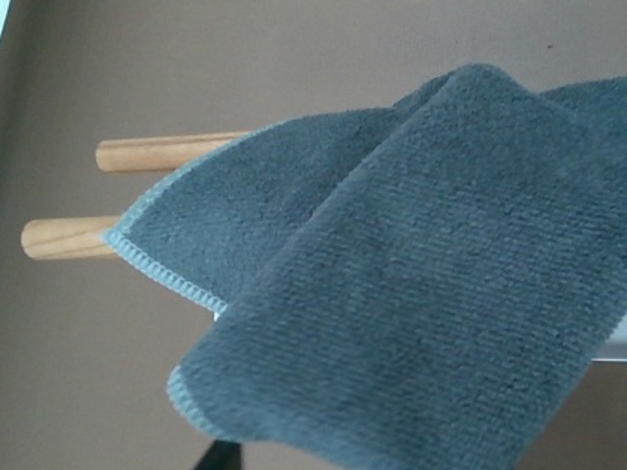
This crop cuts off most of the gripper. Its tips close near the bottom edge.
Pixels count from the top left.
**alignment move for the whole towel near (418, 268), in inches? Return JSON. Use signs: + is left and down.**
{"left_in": -0.6, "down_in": -2.3}

